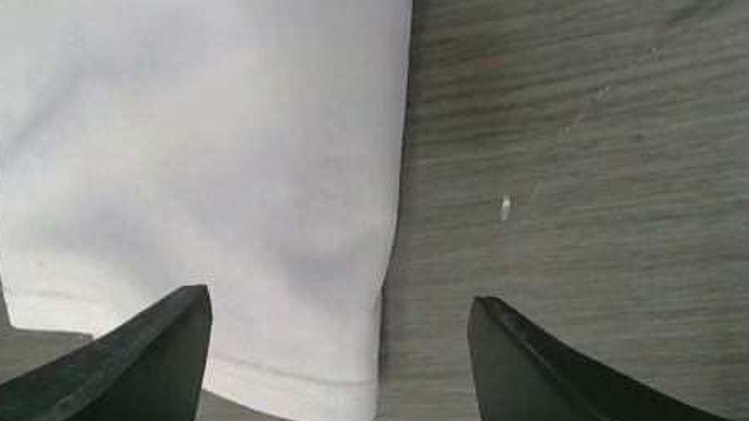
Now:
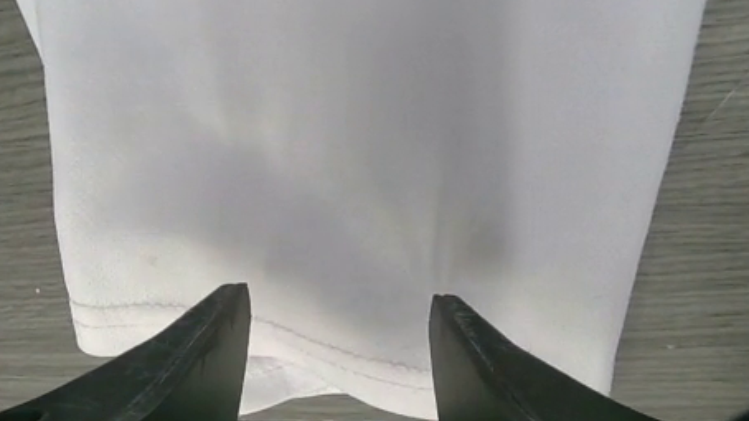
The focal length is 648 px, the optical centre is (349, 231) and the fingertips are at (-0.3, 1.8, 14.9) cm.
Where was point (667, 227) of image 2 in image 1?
[518, 280]
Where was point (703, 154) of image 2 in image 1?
[531, 227]
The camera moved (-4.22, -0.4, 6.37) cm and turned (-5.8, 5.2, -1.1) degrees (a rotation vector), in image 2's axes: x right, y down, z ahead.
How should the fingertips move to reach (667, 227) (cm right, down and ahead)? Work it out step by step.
In image 1: (518, 280)
Lens distortion: small
With the camera's turn undone = (518, 280) rotated by (5.8, -5.2, 1.1) degrees = (456, 217)
Shift in x = 456 − 667 = -211 px
Pixels from centre = 456 − 349 = 107 px
Depth = (focal length × move right − pixels from centre × move ahead) ÷ shift = (648 × (-4.22) − 107 × 6.37) ÷ (-211) = (-2734.56 − 681.59) ÷ (-211) = -3416.15 ÷ (-211) = 16.2 cm
Right of the camera = (x − centre x) × depth ÷ focal length = (667 − 349) × 16.2 ÷ 648 = 7.9 cm
Down from the camera = (y − centre y) × depth ÷ focal length = (227 − 231) × 16.2 ÷ 648 = -0.1 cm
Offset = (right, down, depth) − fingertips = (7.9, -0.1, 16.2) − (-0.3, 1.8, 14.9) = (8.2, -1.9, 1.3) cm
Between the fingers? no
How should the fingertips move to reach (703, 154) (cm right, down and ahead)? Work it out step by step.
In image 1: (531, 227)
Lens distortion: small
With the camera's turn undone = (531, 227) rotated by (5.8, -5.2, 1.1) degrees = (470, 165)
Shift in x = 470 − 703 = -233 px
Pixels from centre = 470 − 349 = 121 px
Depth = (focal length × move right − pixels from centre × move ahead) ÷ shift = (648 × (-4.22) − 121 × 6.37) ÷ (-233) = (-2734.56 − 770.77) ÷ (-233) = -3505.33 ÷ (-233) = 15.0 cm
Right of the camera = (x − centre x) × depth ÷ focal length = (703 − 349) × 15.0 ÷ 648 = 8.2 cm
Down from the camera = (y − centre y) × depth ÷ focal length = (154 − 231) × 15.0 ÷ 648 = -1.8 cm
Offset = (right, down, depth) − fingertips = (8.2, -1.8, 15.0) − (-0.3, 1.8, 14.9) = (8.5, -3.6, 0.1) cm
Between the fingers? no
